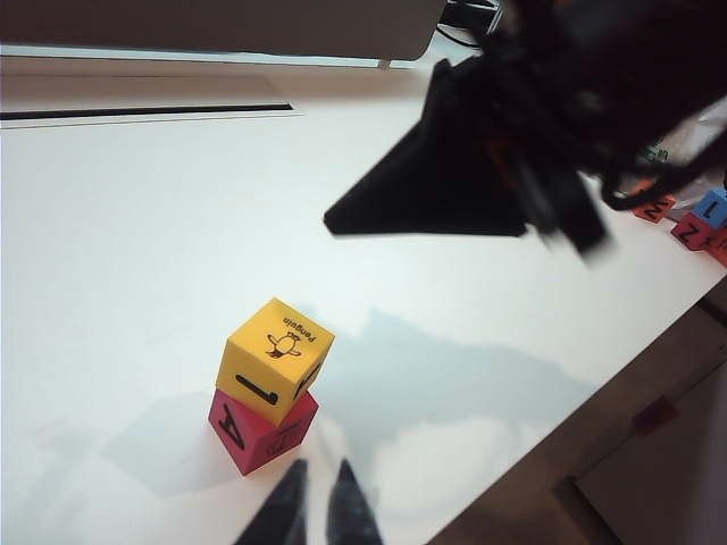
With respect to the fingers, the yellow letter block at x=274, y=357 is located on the left.
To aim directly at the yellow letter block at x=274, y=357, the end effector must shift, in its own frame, down.
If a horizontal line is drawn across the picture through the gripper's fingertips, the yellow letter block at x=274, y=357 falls above it.
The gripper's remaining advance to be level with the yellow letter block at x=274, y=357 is 184 millimeters.
